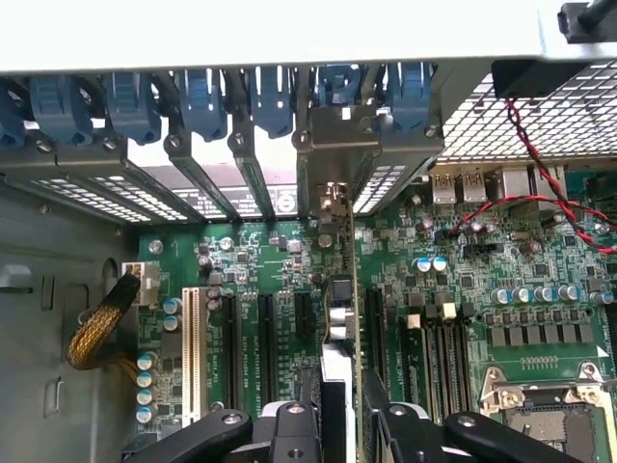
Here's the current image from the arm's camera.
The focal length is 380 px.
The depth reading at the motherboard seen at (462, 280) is 22 centimetres.
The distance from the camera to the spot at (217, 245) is 22 centimetres.
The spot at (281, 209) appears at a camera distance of 22 centimetres.
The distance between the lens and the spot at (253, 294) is 22 centimetres.
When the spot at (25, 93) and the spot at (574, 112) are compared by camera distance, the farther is the spot at (574, 112).
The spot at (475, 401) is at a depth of 21 centimetres.
